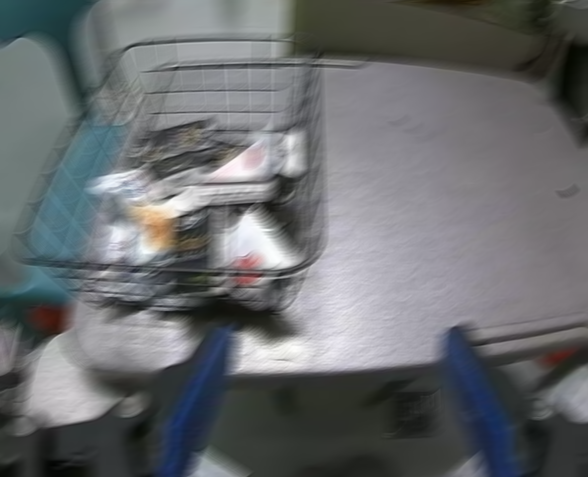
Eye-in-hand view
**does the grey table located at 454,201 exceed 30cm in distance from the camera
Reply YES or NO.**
YES

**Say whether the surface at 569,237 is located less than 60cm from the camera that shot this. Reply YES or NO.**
YES

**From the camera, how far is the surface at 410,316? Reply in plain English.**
Its depth is about 31.4cm.

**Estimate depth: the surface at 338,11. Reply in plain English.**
The camera is 88.7cm from the surface at 338,11.

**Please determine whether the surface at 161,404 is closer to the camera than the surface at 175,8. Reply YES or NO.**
YES

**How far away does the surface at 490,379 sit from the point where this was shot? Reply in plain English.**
8.3cm.

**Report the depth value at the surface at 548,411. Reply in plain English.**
It's 6.8cm away.

